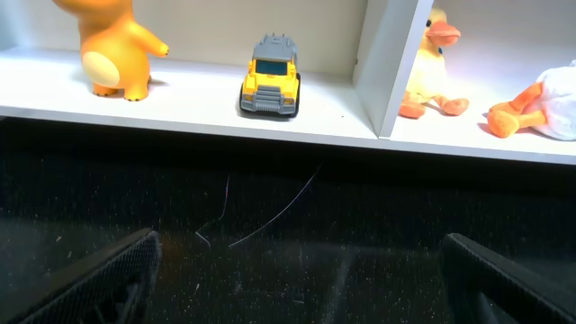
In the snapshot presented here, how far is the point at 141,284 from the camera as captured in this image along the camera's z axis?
0.09 meters

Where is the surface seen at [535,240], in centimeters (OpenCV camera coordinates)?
(28.2, 8.7, 32.1)

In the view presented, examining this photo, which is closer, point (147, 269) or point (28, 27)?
point (147, 269)

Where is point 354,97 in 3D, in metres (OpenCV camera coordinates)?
(0.095, -0.085, 0.382)

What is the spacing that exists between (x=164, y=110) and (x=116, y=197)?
0.12 metres

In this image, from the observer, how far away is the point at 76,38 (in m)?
0.44

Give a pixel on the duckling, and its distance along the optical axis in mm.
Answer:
(432,62), 339 mm

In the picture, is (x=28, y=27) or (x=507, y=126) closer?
(x=507, y=126)

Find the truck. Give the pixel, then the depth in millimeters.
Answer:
[269, 76], 296 millimeters

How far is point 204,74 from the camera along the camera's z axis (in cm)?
40.9

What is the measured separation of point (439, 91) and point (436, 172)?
4.94 inches

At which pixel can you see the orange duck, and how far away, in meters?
(113, 45), 0.285 meters

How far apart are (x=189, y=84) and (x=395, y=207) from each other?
0.989 feet

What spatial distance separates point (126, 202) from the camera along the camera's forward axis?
327mm

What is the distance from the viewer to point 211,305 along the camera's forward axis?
236 millimetres

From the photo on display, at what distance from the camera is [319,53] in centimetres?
43.9

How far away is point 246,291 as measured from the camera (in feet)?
0.82

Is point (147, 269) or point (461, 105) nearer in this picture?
point (147, 269)

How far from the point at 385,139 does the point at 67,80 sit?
386mm

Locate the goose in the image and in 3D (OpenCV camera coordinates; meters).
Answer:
(540, 99), at (0.277, -0.068, 0.309)

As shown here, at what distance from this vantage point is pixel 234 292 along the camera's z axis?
247 millimetres
